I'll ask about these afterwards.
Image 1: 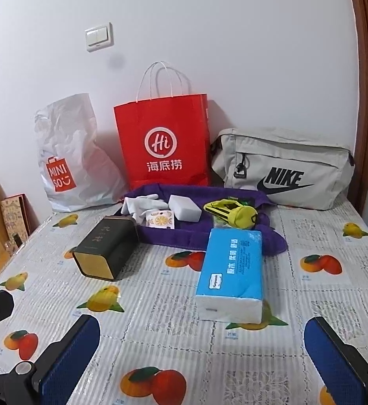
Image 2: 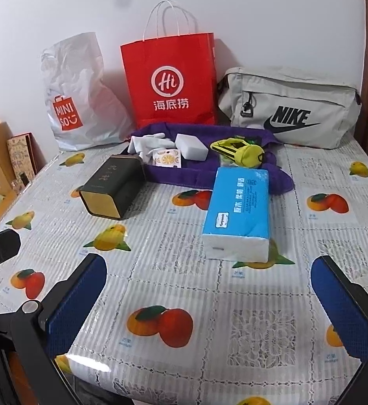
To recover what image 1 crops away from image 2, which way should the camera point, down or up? Down
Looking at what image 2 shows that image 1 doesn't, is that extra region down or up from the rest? Down
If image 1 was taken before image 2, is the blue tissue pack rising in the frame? Yes
